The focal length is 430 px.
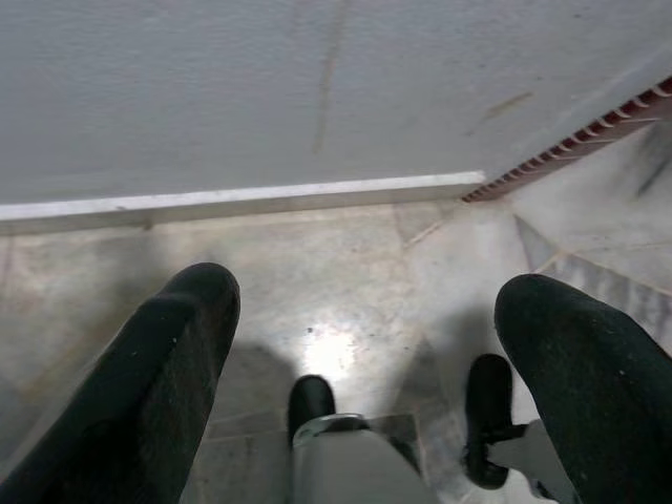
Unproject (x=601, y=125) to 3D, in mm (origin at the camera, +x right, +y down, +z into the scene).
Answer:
(267, -132, 428)

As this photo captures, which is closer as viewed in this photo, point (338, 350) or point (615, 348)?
point (615, 348)

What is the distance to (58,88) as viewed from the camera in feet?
0.93

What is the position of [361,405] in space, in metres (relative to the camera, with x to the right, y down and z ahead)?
(0.036, 0.226, 0.643)

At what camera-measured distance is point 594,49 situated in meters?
0.31

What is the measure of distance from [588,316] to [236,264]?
1.966 ft

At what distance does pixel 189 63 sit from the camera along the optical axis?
0.27 meters

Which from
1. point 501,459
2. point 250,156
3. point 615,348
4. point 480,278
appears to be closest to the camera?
point 615,348

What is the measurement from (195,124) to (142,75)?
7.9 centimetres

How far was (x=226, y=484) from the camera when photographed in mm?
604

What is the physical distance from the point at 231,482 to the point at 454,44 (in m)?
0.61

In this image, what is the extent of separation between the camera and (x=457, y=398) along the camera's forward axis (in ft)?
2.20

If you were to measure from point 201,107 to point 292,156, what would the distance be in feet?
0.47

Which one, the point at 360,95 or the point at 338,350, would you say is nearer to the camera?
the point at 360,95

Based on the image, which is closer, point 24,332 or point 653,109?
point 653,109

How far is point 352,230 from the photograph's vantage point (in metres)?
0.68

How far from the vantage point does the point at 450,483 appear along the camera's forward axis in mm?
650

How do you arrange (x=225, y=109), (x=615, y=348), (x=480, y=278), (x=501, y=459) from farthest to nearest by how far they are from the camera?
(x=480, y=278) > (x=501, y=459) > (x=225, y=109) > (x=615, y=348)

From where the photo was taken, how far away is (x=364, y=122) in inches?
15.51

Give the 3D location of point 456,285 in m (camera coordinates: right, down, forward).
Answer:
(0.192, 0.048, 0.691)

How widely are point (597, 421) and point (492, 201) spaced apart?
2.291 feet

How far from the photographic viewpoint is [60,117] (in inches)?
12.58

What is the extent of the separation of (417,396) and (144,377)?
2.133 ft
